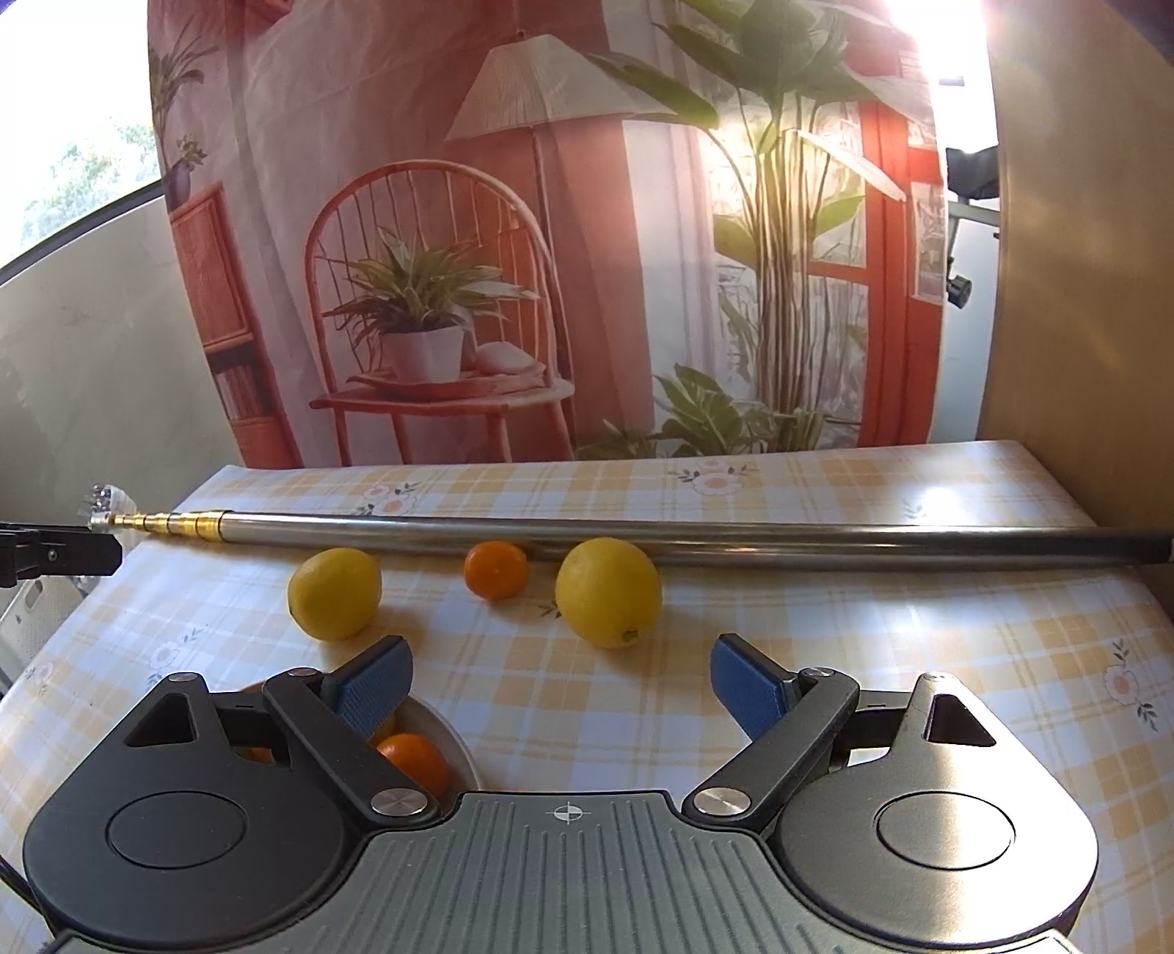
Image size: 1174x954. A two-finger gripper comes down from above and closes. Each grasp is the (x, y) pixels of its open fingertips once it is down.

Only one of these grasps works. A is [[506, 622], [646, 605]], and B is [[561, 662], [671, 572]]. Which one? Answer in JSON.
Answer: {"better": "B", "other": "finger_hits_object"}

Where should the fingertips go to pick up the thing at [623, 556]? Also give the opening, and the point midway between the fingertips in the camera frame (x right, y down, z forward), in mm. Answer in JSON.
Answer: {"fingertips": [[539, 616], [680, 600]], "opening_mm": 75, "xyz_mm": [24, 50, 285]}

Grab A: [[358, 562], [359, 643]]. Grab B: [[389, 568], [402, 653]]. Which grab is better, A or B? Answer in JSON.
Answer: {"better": "A", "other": "slips"}

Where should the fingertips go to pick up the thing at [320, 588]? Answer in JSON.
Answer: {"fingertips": [[281, 633], [401, 578]]}

